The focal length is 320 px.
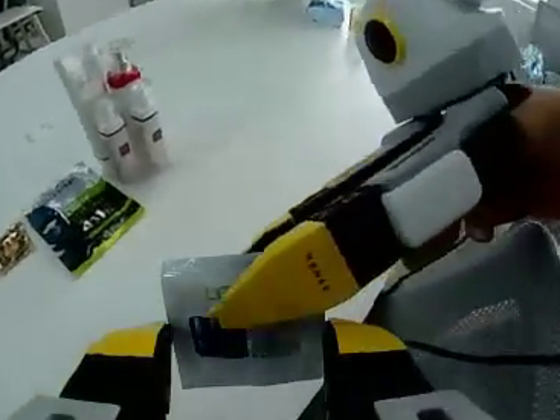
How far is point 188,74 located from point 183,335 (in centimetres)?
57.7

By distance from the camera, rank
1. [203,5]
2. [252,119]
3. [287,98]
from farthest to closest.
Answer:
[203,5]
[287,98]
[252,119]

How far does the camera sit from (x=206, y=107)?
0.498 meters

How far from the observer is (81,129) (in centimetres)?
45.7

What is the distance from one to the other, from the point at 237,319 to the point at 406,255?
64mm

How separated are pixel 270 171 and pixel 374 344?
0.329 meters

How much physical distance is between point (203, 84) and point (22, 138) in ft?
1.204

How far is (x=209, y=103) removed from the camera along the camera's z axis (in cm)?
50.9

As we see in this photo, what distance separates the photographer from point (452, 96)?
0.124 metres

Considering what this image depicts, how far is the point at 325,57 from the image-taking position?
2.127 feet

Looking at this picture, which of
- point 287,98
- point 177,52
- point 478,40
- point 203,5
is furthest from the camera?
point 203,5

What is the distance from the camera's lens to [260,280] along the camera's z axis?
0.106 meters

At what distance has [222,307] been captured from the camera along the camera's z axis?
0.355 feet

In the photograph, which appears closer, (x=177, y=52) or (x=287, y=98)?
(x=287, y=98)

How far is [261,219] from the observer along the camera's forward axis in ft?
1.176

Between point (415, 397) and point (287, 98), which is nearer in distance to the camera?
point (415, 397)

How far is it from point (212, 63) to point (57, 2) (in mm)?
2323

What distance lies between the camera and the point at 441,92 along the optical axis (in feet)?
0.410

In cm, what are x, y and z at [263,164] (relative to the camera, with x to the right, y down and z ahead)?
(-2.2, -5.9, 41.5)

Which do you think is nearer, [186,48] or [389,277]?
[389,277]

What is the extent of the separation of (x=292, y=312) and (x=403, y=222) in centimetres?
4.8

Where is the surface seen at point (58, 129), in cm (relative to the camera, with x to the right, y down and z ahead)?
(-39.0, -13.7, 46.0)

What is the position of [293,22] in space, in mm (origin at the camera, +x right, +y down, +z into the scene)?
(52, -531, 809)
